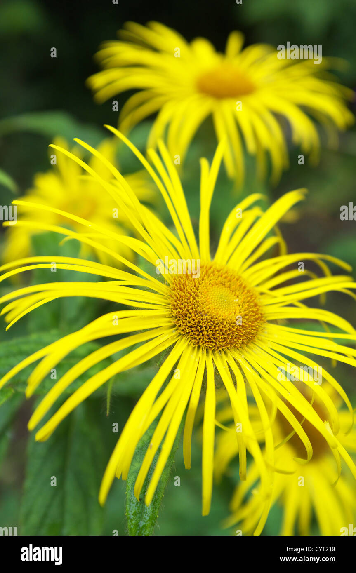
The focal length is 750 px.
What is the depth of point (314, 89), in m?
0.29
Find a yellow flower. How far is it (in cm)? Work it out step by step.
Pixel: (220, 95)
Endpoints: (97, 58), (351, 123)
Apparent size = √((351 − 97)² + (123 − 58)²) = 262 px
True size ≈ 10.4 cm
Depth = focal length × true size ÷ apparent size = 750 × 10.4 ÷ 262 = 29.8 cm
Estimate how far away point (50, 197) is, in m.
0.29
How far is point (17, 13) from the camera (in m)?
0.40
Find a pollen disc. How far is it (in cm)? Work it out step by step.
Pixel: (215, 308)
Endpoints: (171, 284), (258, 330)
Apparent size = √((258 − 171)² + (330 − 284)²) = 98 px
True size ≈ 2.5 cm
Depth = focal length × true size ÷ apparent size = 750 × 2.5 ÷ 98 = 19.1 cm
